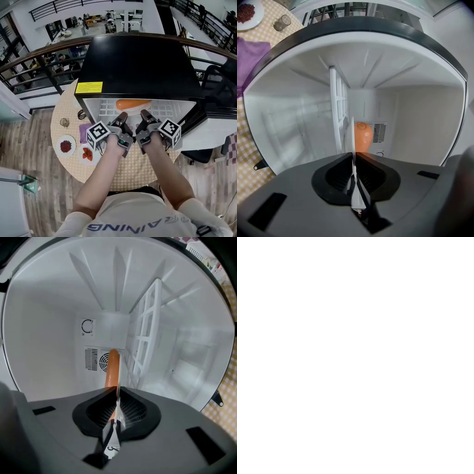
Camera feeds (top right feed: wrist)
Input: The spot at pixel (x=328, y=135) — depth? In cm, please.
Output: Around 24.6 centimeters
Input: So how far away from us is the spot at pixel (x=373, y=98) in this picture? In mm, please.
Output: Around 206 millimeters
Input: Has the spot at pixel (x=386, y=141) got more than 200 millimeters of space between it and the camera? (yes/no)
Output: Yes
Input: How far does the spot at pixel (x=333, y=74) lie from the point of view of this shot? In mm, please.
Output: Around 67 millimeters
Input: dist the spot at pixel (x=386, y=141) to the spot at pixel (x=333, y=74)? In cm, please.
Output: Around 27.2 centimeters
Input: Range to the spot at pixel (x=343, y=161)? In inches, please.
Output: Around 3.2 inches
